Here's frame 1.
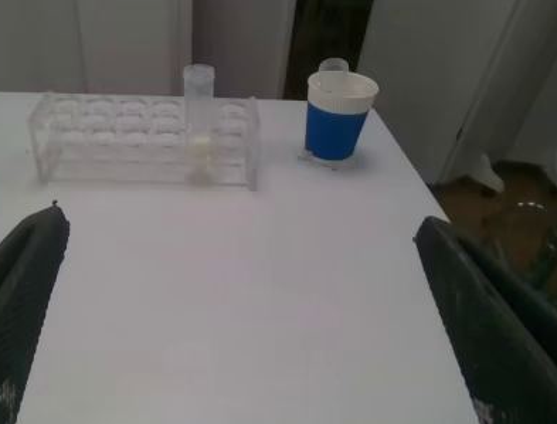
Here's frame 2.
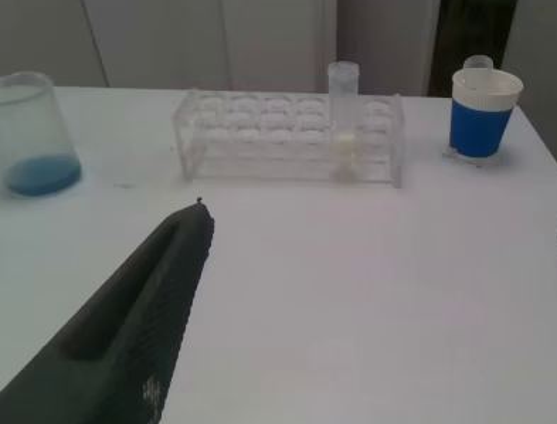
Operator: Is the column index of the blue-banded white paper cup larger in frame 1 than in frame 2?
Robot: no
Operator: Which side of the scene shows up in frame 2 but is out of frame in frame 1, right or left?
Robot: left
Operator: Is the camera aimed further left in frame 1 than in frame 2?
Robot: no
